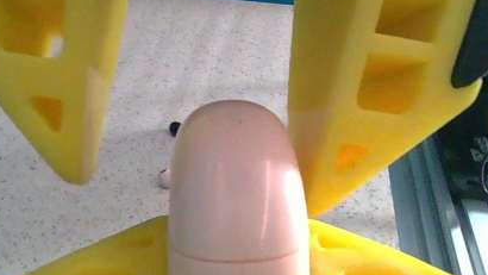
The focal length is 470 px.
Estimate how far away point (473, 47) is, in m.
0.075
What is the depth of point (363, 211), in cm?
38.6
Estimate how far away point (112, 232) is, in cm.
36.4
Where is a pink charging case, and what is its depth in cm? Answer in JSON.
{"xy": [238, 243], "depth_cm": 5.8}
